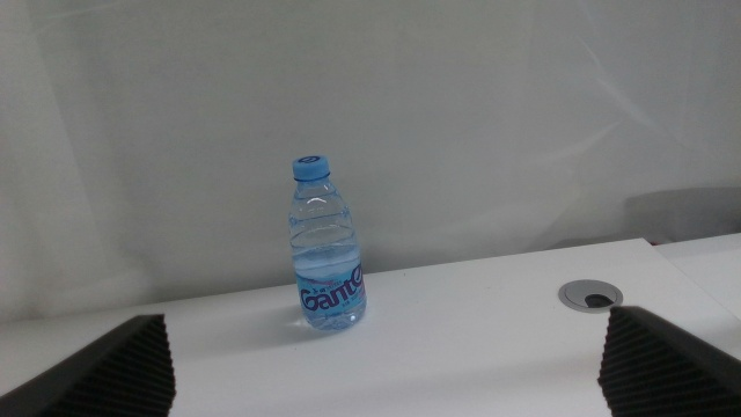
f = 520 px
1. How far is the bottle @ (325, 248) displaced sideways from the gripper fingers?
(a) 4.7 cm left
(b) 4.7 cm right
a
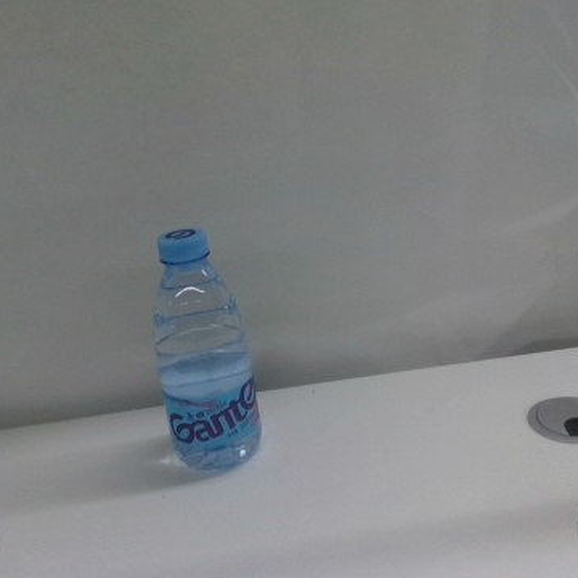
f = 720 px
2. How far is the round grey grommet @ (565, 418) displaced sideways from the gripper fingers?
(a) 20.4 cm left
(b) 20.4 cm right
b
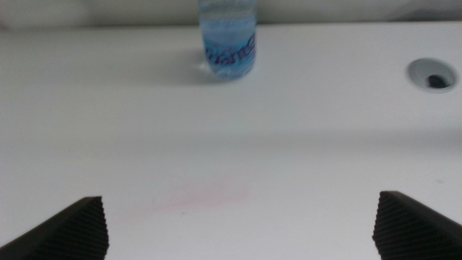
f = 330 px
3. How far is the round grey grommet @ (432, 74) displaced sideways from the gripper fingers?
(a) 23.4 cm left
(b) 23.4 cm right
b
